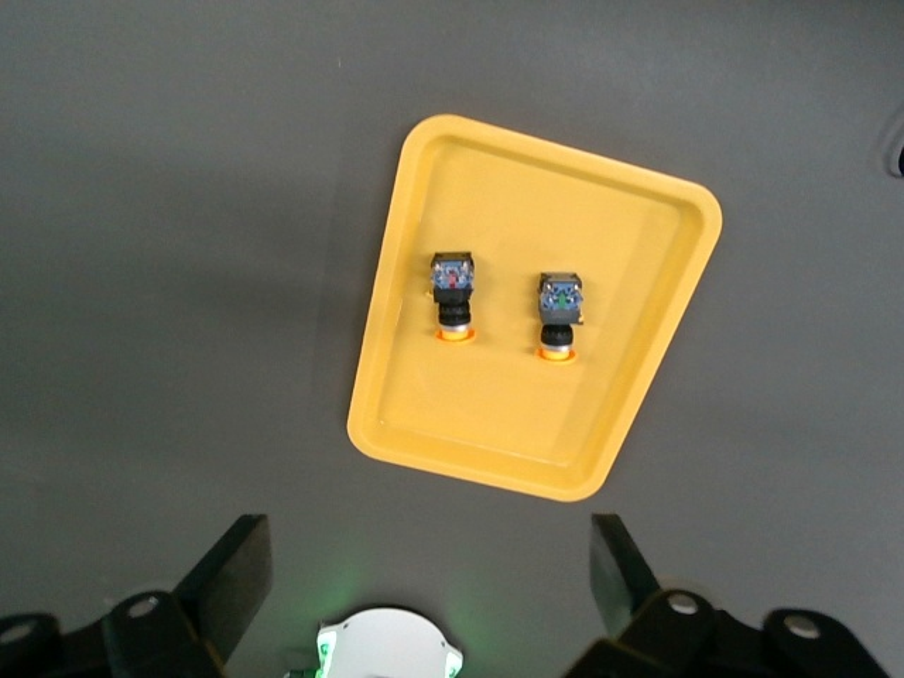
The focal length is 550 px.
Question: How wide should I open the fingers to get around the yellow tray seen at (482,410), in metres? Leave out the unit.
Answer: 0.263

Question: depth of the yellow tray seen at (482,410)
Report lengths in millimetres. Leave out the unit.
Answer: 554

